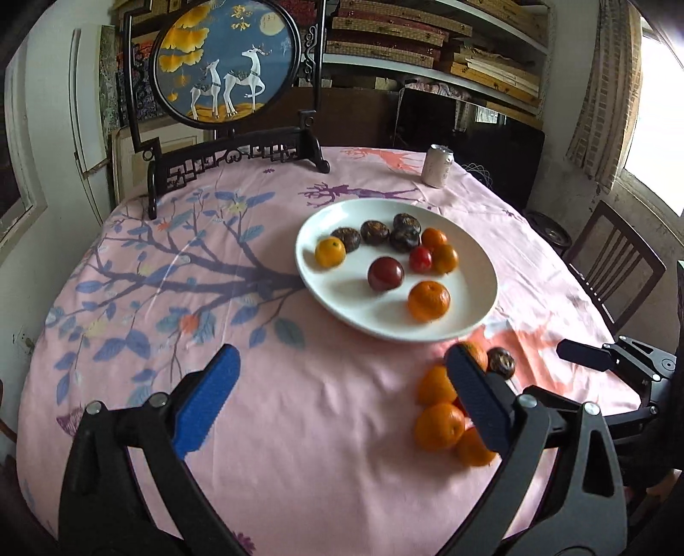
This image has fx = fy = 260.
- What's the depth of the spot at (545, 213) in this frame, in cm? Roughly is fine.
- 126 centimetres
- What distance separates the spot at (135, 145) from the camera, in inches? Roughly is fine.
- 13 inches
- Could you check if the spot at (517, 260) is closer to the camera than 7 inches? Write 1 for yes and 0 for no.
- 0
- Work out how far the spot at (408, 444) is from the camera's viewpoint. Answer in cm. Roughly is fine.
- 18 centimetres
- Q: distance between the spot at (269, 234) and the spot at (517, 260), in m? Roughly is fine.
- 0.40 metres
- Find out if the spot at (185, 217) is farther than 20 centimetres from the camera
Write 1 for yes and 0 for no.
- 1
